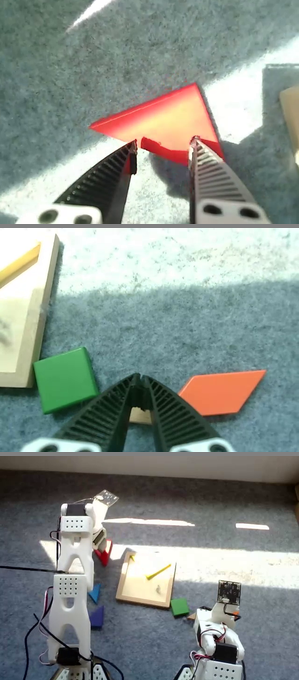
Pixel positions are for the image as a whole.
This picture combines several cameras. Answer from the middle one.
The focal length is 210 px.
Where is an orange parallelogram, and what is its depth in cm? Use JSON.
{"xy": [222, 391], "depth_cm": 13.4}
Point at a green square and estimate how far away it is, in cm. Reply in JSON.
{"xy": [66, 379], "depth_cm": 13.6}
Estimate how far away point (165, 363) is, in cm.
14.8
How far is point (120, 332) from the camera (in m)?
0.15
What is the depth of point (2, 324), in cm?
15.4
